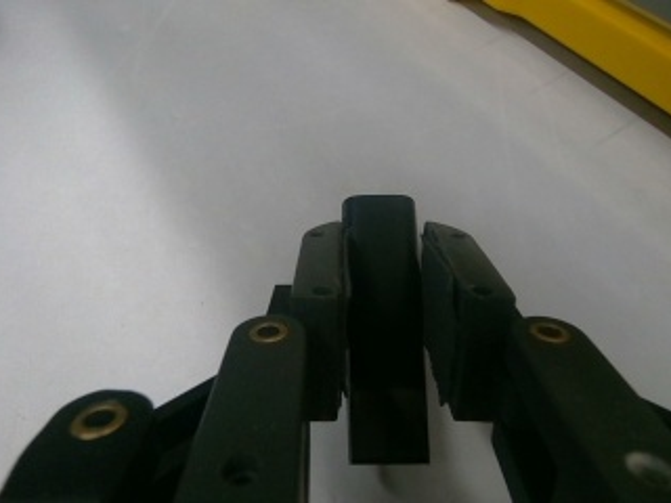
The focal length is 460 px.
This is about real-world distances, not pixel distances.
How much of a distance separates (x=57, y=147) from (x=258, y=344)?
12.9 cm

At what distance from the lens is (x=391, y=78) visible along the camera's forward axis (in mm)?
169

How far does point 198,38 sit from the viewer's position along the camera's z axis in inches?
7.23

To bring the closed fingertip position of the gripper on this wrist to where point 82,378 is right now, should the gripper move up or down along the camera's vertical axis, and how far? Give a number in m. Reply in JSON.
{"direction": "down", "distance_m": 0.023}

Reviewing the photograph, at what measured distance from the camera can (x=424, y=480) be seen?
10.0 centimetres

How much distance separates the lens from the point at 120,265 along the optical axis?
13.1 centimetres

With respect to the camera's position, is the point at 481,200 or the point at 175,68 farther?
the point at 175,68

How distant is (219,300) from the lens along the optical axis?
12.4 centimetres

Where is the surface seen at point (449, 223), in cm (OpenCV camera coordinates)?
(3.4, -0.8, 13.5)

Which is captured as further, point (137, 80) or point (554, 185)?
point (137, 80)

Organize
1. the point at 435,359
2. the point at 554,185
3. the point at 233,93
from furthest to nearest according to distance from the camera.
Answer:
the point at 233,93
the point at 554,185
the point at 435,359

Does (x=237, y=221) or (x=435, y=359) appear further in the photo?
(x=237, y=221)

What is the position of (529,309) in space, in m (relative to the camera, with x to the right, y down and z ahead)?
(0.052, 0.015, 0.120)

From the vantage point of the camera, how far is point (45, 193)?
145 mm

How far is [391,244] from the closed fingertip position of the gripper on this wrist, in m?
0.02

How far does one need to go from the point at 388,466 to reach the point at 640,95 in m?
0.16

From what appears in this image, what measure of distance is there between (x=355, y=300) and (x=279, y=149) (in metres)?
0.08

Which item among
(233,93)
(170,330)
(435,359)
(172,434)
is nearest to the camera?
(172,434)

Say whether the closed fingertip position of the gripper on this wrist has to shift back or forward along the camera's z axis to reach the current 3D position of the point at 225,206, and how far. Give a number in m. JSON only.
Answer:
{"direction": "forward", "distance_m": 0.029}

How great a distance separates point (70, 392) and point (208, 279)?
1.69 inches

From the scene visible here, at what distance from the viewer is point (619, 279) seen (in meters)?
0.12

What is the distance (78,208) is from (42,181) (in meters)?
0.02

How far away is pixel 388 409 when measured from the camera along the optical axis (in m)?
0.09

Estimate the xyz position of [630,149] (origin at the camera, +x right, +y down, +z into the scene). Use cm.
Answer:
(9.8, -3.4, 14.8)

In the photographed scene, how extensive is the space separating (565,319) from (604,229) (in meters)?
0.03

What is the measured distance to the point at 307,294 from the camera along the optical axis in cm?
7.6

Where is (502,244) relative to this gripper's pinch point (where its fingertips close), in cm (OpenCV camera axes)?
(3.7, -1.1, 1.9)
